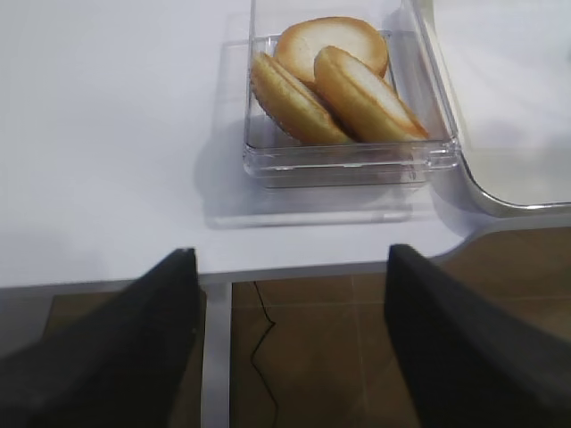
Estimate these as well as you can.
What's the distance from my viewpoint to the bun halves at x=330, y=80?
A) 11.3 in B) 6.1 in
A)

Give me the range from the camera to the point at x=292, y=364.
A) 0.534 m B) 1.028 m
B)

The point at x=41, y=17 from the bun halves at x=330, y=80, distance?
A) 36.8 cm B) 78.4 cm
A)

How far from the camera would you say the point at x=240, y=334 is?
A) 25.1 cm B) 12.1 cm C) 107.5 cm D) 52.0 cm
C)

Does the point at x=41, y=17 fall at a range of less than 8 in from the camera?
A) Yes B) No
B)

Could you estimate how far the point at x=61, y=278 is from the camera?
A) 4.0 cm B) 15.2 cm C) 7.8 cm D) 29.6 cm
D)

